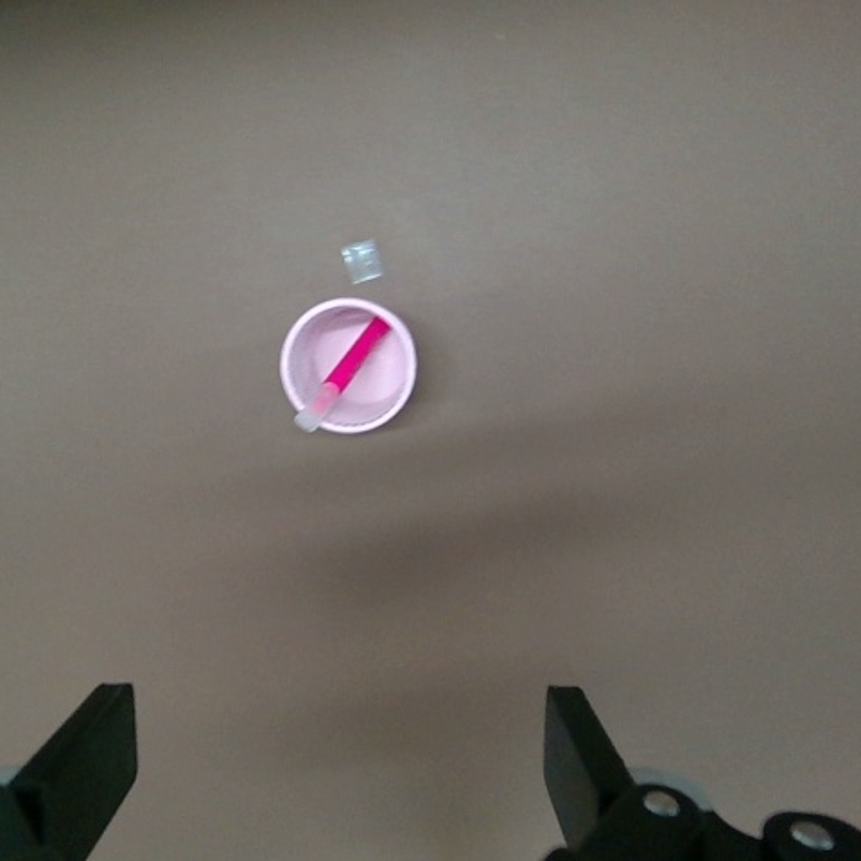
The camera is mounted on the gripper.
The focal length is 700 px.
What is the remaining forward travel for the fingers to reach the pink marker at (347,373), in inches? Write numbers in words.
thirteen inches
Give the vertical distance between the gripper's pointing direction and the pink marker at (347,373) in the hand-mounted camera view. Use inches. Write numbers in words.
three inches up
